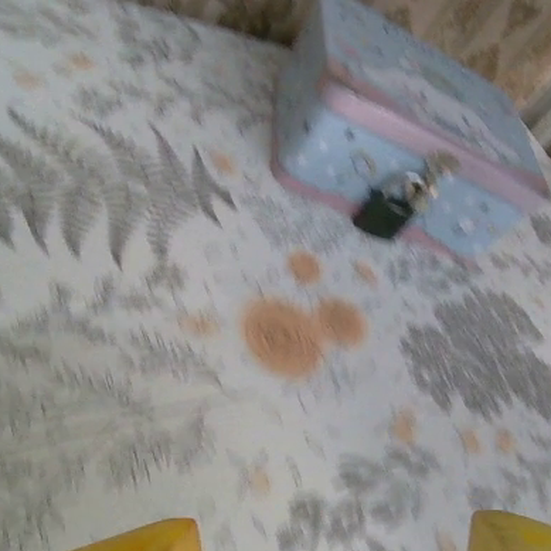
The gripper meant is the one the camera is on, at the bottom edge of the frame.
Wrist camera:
[request] What left-right and up-down translation of the end effector aligns it with the pale blue tin near column 434, row 115, leaving depth alone?
(A) right: 6.4 cm, down: 4.9 cm
(B) left: 6.4 cm, up: 4.9 cm
(C) left: 6.4 cm, down: 4.9 cm
(D) right: 6.4 cm, up: 4.9 cm
[reply] (D)
[request] how far forward along the tool axis is the pale blue tin near column 434, row 115 relative to the finger tips
(A) 68.7 cm
(B) 104.7 cm
(C) 29.6 cm
(D) 45.1 cm
[reply] (C)
[request] tcp to the black padlock near column 384, row 213 along the approach axis, how far
(A) 111.2 cm
(B) 56.2 cm
(C) 28.4 cm
(D) 219.9 cm
[reply] (C)
[request] In which direction and by how much should the end effector translate sideways to align with the black padlock near column 384, row 213?
(A) left: 3.5 cm
(B) right: 3.5 cm
[reply] (B)
